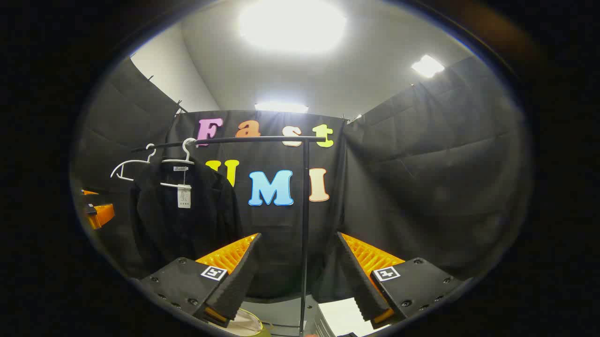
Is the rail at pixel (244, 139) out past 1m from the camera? no
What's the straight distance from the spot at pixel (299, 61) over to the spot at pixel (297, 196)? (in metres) Approximately 2.12m.
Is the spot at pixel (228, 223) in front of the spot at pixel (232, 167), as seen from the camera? yes
